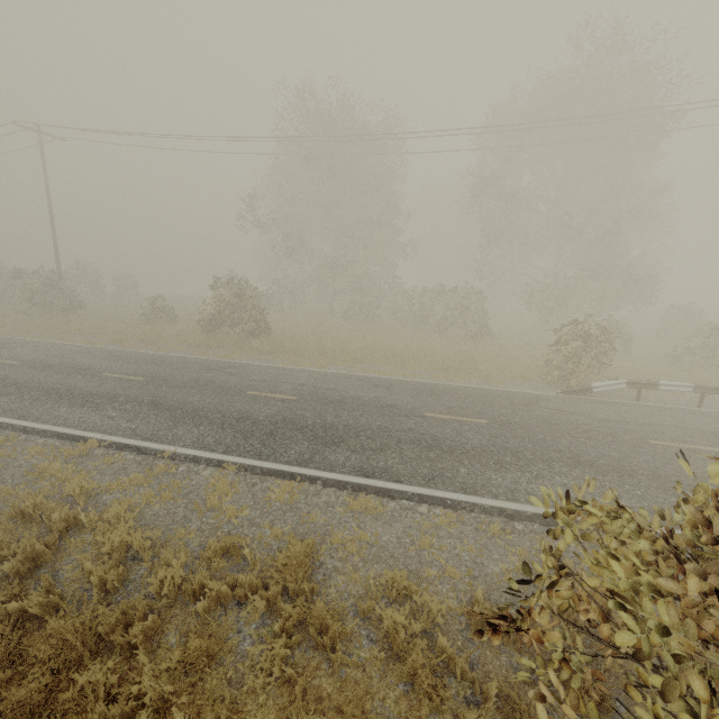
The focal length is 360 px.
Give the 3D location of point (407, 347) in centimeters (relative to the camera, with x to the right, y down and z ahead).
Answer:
(233, -57, 1752)

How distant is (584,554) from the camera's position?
124 inches

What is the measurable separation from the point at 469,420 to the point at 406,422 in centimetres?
187

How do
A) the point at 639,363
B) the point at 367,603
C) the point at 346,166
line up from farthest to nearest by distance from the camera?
the point at 346,166 → the point at 639,363 → the point at 367,603

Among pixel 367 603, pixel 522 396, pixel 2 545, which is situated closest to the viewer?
pixel 367 603

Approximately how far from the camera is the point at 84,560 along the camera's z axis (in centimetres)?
554

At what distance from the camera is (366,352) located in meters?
17.7

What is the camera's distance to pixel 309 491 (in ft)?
24.2

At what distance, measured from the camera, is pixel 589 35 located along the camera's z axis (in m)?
19.4

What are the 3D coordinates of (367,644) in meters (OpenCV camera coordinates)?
(0.11, 3.56, 4.49)

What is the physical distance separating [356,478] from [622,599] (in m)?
5.59

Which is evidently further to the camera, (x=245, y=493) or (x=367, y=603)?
(x=245, y=493)

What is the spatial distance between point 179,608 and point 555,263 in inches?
1121

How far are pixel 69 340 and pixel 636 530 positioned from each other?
76.2ft

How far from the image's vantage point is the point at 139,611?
4.54m

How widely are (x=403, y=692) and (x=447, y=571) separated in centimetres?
175

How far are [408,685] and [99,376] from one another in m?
13.6

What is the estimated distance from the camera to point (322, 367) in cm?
1556

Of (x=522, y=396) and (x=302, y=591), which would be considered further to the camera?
(x=522, y=396)

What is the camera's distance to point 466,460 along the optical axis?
8.36m

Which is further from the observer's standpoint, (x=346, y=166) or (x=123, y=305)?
(x=123, y=305)

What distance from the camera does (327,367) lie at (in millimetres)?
15797

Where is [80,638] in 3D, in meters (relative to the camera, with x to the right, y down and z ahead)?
(-3.32, 3.32, 4.28)
